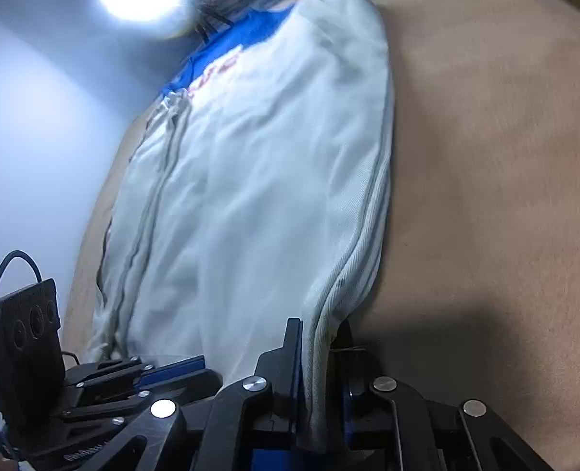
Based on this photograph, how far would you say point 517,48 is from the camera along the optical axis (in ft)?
0.474

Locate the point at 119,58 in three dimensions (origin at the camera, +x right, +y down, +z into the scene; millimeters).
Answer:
(-621, -627, 784)

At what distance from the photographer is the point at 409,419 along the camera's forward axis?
0.195 ft

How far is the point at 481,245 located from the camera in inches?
4.89

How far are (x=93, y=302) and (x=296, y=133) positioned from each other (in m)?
0.427

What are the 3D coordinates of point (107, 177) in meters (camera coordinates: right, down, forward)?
(-0.515, -0.165, 0.704)

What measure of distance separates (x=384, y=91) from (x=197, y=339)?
23.4 cm

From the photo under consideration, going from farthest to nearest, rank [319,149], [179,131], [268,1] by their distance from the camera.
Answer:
[268,1] → [179,131] → [319,149]

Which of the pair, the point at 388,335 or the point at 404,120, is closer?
the point at 388,335

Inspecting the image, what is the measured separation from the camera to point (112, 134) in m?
0.751

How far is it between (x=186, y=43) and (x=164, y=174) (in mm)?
1091

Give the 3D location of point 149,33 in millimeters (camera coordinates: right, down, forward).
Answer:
(-591, -826, 902)

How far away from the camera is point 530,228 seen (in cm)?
11.0

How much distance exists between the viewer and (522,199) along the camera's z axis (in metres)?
0.117

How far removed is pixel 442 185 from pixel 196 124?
0.336 meters

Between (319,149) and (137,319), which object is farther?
(137,319)

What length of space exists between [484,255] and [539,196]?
0.154 feet

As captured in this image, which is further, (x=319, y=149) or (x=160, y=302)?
(x=160, y=302)

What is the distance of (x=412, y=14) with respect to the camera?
0.755 ft

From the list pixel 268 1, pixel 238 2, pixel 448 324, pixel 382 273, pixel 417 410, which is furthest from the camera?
pixel 238 2

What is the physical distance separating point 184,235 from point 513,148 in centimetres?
27.2

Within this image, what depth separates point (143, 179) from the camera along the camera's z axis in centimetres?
38.6

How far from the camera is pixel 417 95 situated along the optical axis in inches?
7.27
